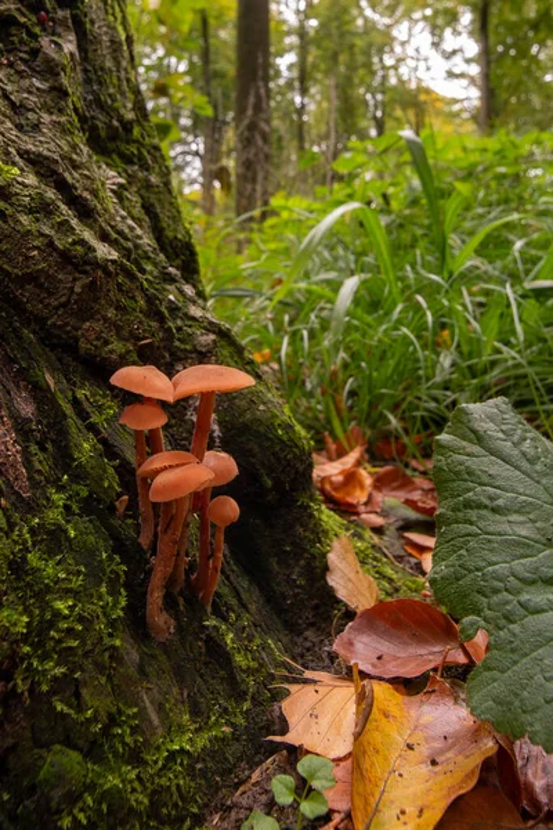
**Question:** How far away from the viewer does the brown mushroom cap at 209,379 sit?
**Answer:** Approximately 25.3 centimeters

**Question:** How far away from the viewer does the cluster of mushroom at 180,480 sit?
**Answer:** Approximately 24.2 centimeters

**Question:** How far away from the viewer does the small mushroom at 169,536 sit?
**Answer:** Approximately 26.3 centimeters

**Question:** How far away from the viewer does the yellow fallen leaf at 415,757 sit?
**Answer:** Approximately 24.5 centimeters

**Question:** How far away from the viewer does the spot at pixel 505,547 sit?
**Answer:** Approximately 25.4 centimeters

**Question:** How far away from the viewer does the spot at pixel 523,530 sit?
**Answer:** Approximately 25.7 centimeters

